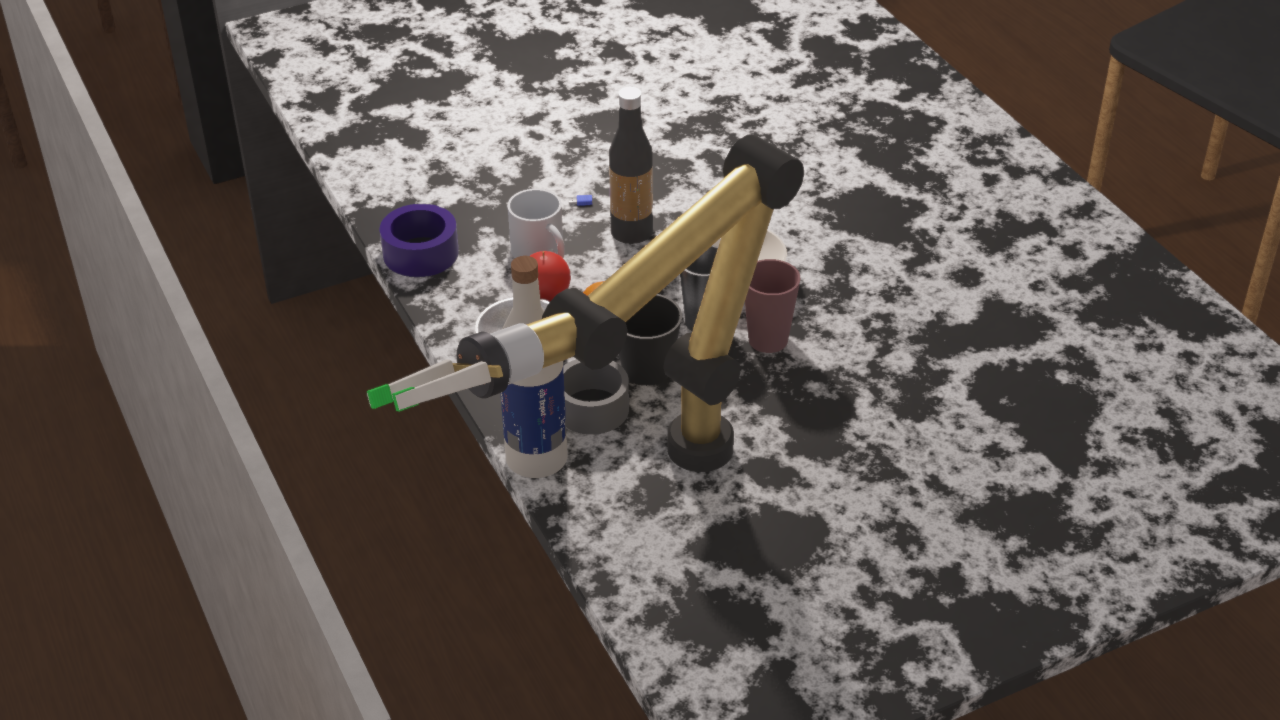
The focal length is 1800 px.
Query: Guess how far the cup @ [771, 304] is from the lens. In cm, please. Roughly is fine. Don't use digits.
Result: two hundred twenty-eight centimetres
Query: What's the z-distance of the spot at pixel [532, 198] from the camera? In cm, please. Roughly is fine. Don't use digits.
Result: two hundred fifty centimetres
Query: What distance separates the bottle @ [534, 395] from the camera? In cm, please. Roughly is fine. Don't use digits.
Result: two hundred nine centimetres
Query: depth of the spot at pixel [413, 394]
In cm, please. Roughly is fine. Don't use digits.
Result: one hundred seventy-three centimetres
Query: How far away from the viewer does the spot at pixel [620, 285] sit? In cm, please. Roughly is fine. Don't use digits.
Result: one hundred eighty-nine centimetres
